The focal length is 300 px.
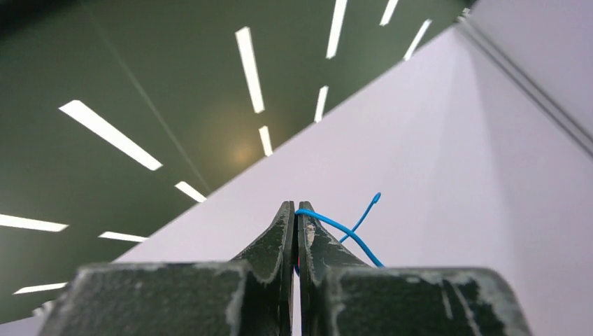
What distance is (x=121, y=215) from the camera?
1875 mm

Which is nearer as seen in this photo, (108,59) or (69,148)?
(108,59)

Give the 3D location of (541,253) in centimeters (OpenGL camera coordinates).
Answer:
(54.5, -19.2, -67.8)

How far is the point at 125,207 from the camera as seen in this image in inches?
72.90

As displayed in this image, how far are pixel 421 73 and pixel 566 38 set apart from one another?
29.6 cm

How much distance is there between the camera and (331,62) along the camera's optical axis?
2122 millimetres

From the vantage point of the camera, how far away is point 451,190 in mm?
713

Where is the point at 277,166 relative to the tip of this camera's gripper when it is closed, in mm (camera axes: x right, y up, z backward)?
(-55, 25, -572)

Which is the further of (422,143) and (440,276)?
(422,143)

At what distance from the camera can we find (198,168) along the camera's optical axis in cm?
204.3

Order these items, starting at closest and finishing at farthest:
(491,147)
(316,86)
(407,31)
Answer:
(491,147)
(316,86)
(407,31)

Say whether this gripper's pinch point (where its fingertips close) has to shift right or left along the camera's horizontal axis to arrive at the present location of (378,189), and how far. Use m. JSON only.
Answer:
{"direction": "right", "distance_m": 0.184}

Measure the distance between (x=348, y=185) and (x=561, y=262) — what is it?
1.660 feet

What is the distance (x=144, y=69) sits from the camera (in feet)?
4.64

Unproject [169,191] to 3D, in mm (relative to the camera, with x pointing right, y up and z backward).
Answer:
(-868, -149, -1986)

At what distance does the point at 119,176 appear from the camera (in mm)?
1688

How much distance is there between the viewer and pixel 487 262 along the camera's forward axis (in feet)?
2.21

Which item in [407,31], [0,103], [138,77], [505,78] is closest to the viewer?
[505,78]

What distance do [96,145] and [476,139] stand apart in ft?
5.37

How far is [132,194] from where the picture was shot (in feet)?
5.99

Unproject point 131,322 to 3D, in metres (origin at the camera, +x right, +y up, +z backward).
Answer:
(-0.017, -0.015, -0.030)

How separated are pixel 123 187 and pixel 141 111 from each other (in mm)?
511

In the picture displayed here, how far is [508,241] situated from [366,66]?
1.96 m

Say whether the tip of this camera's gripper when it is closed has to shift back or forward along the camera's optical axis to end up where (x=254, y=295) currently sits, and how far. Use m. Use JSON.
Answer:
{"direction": "back", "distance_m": 0.109}

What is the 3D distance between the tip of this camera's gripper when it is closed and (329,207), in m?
0.56

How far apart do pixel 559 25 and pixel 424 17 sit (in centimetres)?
198.7

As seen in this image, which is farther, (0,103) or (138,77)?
(138,77)
